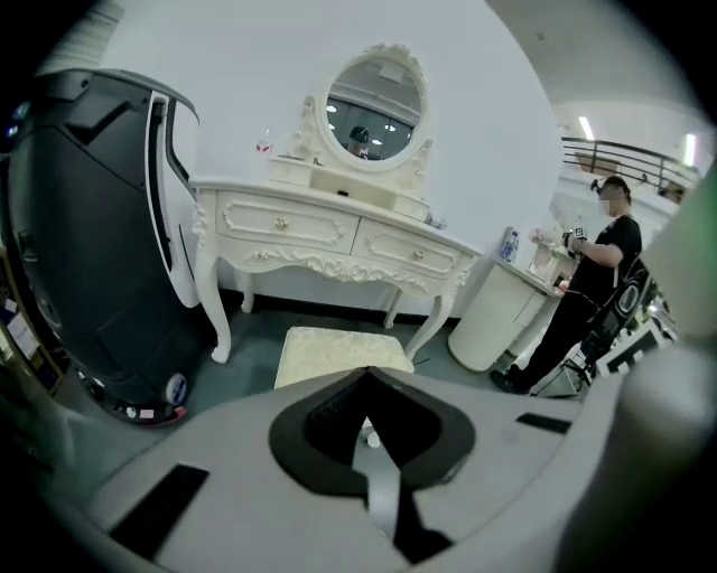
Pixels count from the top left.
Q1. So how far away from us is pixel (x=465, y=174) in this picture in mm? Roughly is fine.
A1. 771 millimeters.

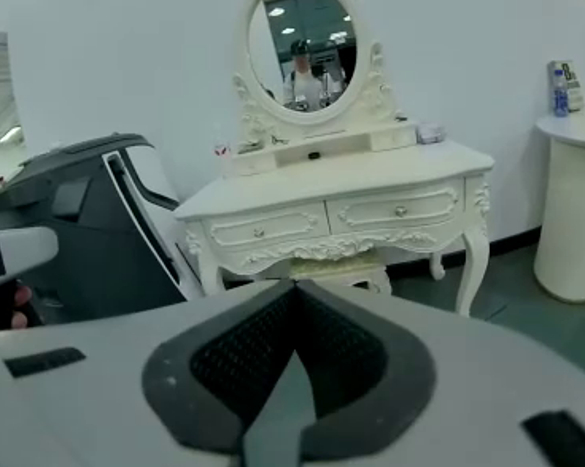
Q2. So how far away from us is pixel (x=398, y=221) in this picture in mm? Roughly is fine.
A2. 649 millimeters.

